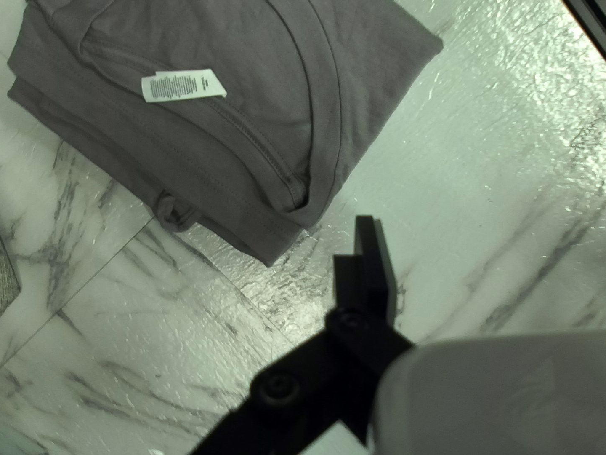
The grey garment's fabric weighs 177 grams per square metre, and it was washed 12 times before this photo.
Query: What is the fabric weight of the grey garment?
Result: The grey garment's fabric weighs 177 grams per square metre.
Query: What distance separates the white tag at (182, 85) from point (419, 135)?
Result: 0.169 meters
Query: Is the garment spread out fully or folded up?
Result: The garment is folded up.
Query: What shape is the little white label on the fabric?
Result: It is roughly rectangular.
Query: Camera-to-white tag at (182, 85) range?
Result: 0.308 meters
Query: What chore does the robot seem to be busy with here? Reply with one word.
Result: Laundry
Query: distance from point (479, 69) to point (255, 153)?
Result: 0.168 meters
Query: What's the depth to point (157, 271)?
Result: 0.379 meters
